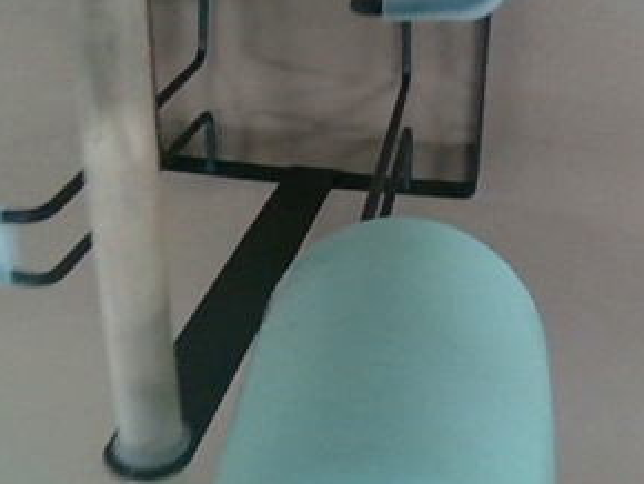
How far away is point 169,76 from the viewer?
0.347 meters

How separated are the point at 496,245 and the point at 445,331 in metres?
0.204

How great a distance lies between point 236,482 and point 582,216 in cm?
23.7

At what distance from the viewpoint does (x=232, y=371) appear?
22.5cm

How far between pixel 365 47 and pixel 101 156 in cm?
17.6

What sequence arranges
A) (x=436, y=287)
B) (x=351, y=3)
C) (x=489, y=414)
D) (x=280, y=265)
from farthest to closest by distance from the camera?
(x=351, y=3), (x=280, y=265), (x=436, y=287), (x=489, y=414)

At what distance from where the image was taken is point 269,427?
14.0 cm

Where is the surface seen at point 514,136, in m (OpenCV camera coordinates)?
(0.075, -0.041, 0.326)

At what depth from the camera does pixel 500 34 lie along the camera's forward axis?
309 mm

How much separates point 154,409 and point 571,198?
0.654 ft

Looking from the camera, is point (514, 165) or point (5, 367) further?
point (5, 367)

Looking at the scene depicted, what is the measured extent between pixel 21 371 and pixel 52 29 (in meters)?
0.172

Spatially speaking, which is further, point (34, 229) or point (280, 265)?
point (34, 229)

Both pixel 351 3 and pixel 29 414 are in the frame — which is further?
pixel 29 414

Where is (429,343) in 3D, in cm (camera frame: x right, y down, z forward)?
(1.9, 1.7, 14.8)

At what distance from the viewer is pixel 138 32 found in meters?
0.157

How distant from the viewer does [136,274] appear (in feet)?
0.590

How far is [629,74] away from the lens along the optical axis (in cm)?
30.5

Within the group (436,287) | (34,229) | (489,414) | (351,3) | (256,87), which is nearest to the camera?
(489,414)

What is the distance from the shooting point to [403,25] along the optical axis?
31.5 centimetres

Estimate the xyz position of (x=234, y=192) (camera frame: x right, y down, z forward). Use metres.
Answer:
(-0.035, -0.021, 0.363)

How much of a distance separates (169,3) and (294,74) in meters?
0.053

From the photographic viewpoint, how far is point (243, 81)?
0.340 m
